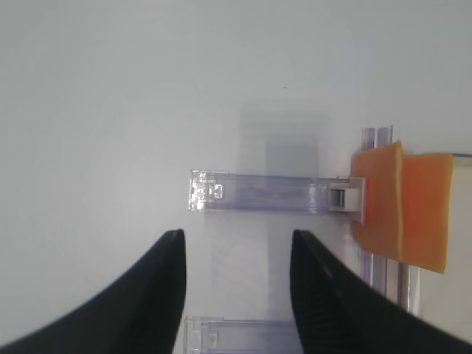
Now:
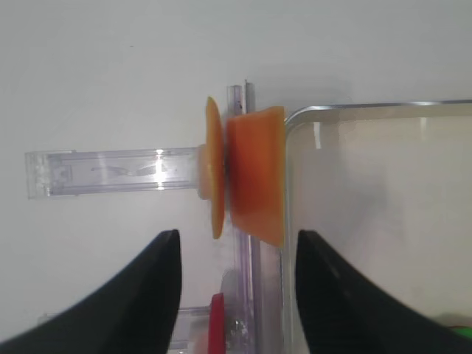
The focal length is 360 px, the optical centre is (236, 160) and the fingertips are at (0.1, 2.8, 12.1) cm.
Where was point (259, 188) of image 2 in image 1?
[420, 219]
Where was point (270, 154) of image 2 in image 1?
[439, 191]
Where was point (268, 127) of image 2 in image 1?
[438, 169]
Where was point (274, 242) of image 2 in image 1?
[433, 267]
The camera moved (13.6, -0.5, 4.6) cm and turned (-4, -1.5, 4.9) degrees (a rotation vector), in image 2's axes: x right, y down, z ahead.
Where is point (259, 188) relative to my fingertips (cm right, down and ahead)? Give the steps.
Match in image 1: (420, 219)
Lens distortion: small
Without the rotation = (420, 219) rotated by (4, 1.5, -4.9) degrees = (434, 178)
Disparity in x = 434 - 259 = 175 px
Pixels from centre = 434 - 236 = 198 px
Depth = (focal length * move right - pixels from centre * move ahead) / disparity = (360 * 13.6 - 198 * 4.6) / 175 = (4896 - 910.8) / 175 = 3985.2 / 175 = 22.8 cm
Right of the camera = (x - centre x) * depth / focal length = (259 - 236) * 22.8 / 360 = 1.5 cm
Down from the camera = (y - centre y) * depth / focal length = (188 - 160) * 22.8 / 360 = 1.8 cm
Offset = (right, down, depth) - fingertips = (1.5, 1.8, 22.8) - (0.1, 2.8, 12.1) = (1.4, -1.0, 10.7) cm
If I closed now, would that point be between the fingertips? no
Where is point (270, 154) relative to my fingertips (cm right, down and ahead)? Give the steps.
Match in image 1: (439, 191)
Lens distortion: small
Without the rotation = (439, 191) rotated by (4, 1.5, -4.9) degrees = (452, 148)
Disparity in x = 452 - 270 = 182 px
Pixels from centre = 452 - 236 = 216 px
Depth = (focal length * move right - pixels from centre * move ahead) / disparity = (360 * 13.6 - 216 * 4.6) / 182 = (4896 - 993.6) / 182 = 3902.4 / 182 = 21.4 cm
Right of the camera = (x - centre x) * depth / focal length = (270 - 236) * 21.4 / 360 = 2.0 cm
Down from the camera = (y - centre y) * depth / focal length = (154 - 160) * 21.4 / 360 = -0.4 cm
Offset = (right, down, depth) - fingertips = (2.0, -0.4, 21.4) - (0.1, 2.8, 12.1) = (1.9, -3.2, 9.3) cm
If I closed now, would that point be between the fingertips? no
